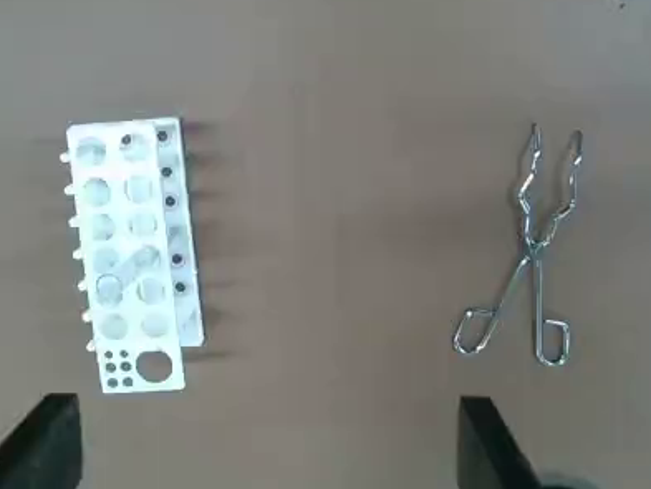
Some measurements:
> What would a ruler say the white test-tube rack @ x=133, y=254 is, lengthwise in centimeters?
22.3
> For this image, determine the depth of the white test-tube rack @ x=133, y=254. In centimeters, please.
51.6
